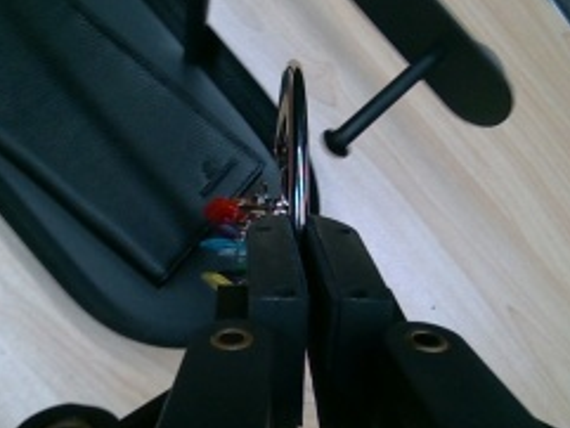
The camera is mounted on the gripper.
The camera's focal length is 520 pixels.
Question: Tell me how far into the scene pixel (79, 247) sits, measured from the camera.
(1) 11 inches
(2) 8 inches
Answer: 1

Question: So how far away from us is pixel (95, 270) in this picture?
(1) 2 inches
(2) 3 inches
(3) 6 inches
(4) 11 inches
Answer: 4

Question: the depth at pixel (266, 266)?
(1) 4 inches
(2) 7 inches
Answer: 1

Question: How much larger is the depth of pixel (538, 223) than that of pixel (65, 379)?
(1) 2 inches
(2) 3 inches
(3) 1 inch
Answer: 2

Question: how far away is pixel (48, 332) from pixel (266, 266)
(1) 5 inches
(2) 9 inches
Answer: 2

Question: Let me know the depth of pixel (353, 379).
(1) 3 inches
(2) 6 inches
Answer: 1

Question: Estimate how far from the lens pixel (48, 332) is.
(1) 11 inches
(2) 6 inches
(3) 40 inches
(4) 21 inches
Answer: 1

